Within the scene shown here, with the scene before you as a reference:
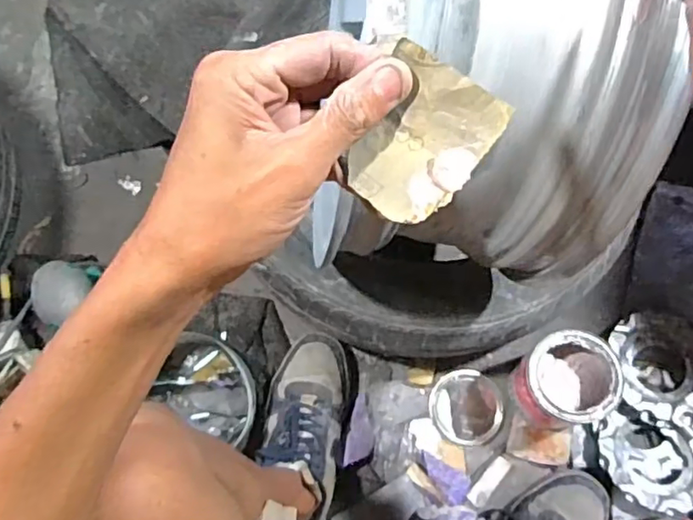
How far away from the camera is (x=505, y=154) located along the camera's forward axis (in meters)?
0.430

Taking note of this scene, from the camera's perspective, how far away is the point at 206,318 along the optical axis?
0.815m

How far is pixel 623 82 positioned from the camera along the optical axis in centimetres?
38.5

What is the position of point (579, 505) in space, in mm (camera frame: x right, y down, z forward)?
(279, 293, 711)

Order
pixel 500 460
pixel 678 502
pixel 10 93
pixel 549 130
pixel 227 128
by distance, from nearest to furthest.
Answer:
pixel 227 128, pixel 549 130, pixel 678 502, pixel 500 460, pixel 10 93

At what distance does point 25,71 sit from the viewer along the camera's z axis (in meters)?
0.925

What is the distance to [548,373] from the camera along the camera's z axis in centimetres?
71.3

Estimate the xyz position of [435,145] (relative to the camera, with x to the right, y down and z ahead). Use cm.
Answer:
(3.8, -4.9, 25.5)

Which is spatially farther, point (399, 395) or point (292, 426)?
point (399, 395)

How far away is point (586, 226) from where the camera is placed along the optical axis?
1.526ft

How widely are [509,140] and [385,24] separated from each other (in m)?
0.187

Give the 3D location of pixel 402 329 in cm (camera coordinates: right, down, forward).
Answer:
(6.1, 7.6, 65.5)

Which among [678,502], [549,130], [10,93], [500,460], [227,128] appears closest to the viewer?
[227,128]

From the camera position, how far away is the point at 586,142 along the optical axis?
1.336 ft

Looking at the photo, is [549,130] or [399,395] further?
[399,395]

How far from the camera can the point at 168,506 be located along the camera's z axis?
1.050 feet

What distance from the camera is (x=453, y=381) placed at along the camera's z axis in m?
0.790

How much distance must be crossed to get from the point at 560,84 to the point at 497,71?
43mm

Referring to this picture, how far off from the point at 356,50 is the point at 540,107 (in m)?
0.203

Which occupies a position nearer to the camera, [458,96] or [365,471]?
[458,96]

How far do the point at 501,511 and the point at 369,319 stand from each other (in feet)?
1.055

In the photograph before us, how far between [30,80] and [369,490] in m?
0.785

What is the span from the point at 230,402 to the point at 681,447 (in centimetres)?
57.0
